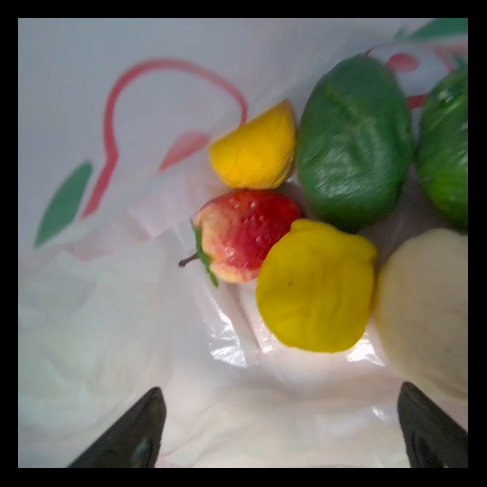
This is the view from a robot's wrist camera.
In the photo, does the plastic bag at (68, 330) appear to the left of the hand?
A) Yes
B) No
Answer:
A
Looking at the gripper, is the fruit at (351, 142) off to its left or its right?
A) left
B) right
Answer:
B
